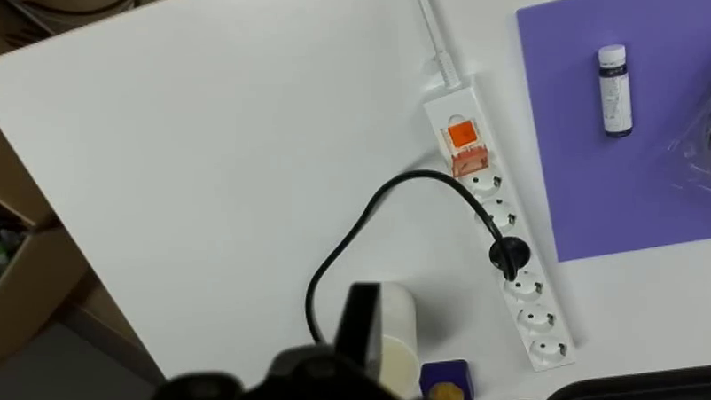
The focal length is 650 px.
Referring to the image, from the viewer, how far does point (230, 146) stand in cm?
65.7

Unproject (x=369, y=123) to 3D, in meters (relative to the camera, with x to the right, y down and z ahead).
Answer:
(0.014, -0.071, 0.621)

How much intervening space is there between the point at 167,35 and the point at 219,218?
0.187 m

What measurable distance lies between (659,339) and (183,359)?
550mm

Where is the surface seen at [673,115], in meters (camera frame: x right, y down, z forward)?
(0.287, -0.077, 0.564)

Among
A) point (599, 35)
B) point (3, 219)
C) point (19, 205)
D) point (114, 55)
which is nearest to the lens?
point (599, 35)

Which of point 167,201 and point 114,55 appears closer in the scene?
point 114,55

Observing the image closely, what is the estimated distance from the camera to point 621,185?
0.603 metres

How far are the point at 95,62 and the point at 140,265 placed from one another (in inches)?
8.75

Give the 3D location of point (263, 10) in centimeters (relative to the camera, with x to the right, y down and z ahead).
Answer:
(-7.8, -16.5, 59.2)

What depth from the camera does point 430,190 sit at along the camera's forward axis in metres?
0.640

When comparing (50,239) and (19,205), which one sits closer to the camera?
(19,205)

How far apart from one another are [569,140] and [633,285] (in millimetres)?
180

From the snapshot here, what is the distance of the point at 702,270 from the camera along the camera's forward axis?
0.627 meters

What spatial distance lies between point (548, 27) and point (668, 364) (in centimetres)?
40.2

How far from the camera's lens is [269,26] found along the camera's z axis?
59.8cm

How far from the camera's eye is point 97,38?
63.3 cm

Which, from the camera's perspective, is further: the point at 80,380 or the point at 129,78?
the point at 80,380

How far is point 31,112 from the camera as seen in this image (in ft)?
2.230

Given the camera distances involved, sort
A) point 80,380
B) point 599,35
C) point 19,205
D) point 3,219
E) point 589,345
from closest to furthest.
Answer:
point 599,35
point 589,345
point 19,205
point 3,219
point 80,380

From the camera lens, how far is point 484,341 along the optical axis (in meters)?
0.712

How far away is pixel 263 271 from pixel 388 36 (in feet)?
0.954

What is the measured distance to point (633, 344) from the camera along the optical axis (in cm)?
68.2
